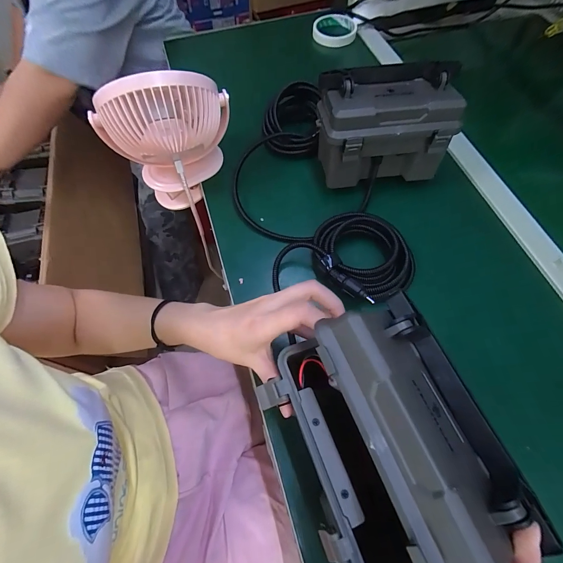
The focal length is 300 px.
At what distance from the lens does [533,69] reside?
2.220 feet

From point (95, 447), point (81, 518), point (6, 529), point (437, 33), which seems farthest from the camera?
point (437, 33)

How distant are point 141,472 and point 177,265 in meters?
0.670

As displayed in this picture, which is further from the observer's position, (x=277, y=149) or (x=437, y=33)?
(x=437, y=33)

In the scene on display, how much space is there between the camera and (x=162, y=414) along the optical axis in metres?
0.401

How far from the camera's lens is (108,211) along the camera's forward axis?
2.667ft

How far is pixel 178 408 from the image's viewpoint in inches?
16.43

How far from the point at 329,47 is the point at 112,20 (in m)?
0.411

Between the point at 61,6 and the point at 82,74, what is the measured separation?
9.2cm

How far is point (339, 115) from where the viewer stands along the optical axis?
361 mm

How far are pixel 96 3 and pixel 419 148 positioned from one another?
0.581 metres

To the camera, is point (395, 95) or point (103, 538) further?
point (395, 95)

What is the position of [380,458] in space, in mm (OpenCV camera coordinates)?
(59, 106, 182)

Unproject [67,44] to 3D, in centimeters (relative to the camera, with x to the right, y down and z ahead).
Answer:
(-34.8, -38.6, 49.3)

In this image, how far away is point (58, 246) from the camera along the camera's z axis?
0.826 m

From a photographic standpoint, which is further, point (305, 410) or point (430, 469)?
point (305, 410)

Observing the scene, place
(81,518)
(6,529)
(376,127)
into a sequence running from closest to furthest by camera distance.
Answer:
(6,529), (81,518), (376,127)

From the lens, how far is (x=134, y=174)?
0.787 m

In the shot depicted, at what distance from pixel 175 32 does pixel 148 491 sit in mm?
919

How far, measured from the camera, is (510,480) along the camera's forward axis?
7.69 inches

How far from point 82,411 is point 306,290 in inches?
7.68

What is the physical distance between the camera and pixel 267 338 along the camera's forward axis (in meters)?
0.261

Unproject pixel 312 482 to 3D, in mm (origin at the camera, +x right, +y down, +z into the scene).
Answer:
(35, 225, 340)
